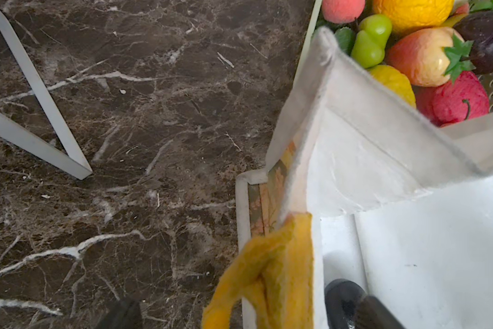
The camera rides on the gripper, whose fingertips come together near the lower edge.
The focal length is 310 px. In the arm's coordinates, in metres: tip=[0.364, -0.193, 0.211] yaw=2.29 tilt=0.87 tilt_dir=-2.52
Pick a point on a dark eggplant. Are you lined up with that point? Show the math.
Dark eggplant: pixel (490, 28)
Going straight down, the gripper lands at: (243, 320)
Gap right in the picture ~ 0.247 m
Gap up in the picture ~ 0.215 m
Picture right, in the arm's axes = (cos(yaw), sin(yaw)) = (cos(2.29), sin(2.29)) = (-0.659, 0.752)
Picture up, in the arm's axes = (-sin(yaw), cos(yaw)) = (-0.752, -0.659)
Move = gap right * picture right + gap up * picture up = 0.247 * (-0.659, 0.752) + 0.215 * (-0.752, -0.659) = (-0.324, 0.044) m
New position = tip + move = (0.364, -0.193) + (-0.324, 0.044) = (0.040, -0.149) m
Length of the move = sqrt((-0.324)**2 + 0.044**2) = 0.327 m
Lined up (within 0.02 m)? 0.327 >= 0.02, so no
